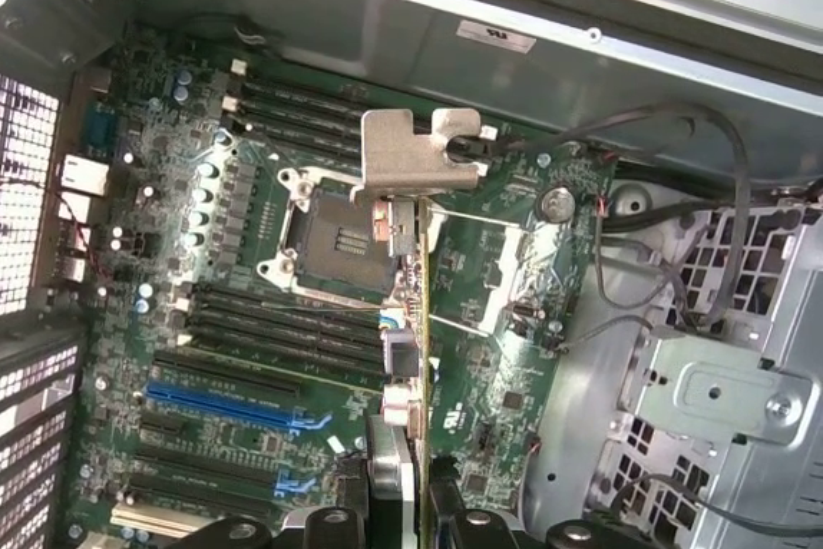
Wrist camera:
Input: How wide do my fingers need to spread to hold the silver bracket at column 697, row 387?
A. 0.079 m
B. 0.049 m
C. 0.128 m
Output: B. 0.049 m
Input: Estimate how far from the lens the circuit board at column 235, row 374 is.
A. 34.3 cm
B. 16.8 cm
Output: A. 34.3 cm
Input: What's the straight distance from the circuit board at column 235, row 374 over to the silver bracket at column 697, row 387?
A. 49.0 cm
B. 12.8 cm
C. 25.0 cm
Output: C. 25.0 cm
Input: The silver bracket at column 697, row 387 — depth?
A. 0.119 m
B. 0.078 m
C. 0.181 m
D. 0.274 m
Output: D. 0.274 m
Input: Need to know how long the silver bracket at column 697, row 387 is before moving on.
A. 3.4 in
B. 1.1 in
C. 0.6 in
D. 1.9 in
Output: A. 3.4 in
